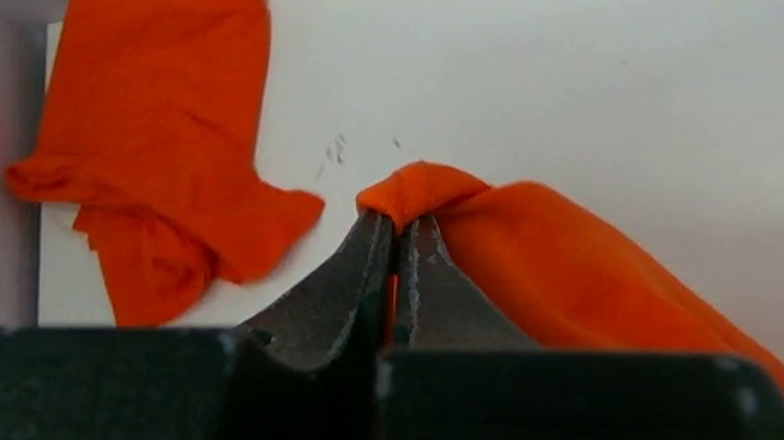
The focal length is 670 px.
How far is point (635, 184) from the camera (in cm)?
51.9
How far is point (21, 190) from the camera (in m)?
0.515
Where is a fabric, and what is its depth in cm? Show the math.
Pixel: (153, 103)
Endpoints: (8, 186), (259, 116)
Span in pixels = √((259 - 8)² + (186 - 116)²) = 261 px
Physical span ≈ 19.8 cm
Distance = focal length × physical span / span in pixels = 670 × 19.8 / 261 = 50.8 cm
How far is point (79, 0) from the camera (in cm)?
56.8
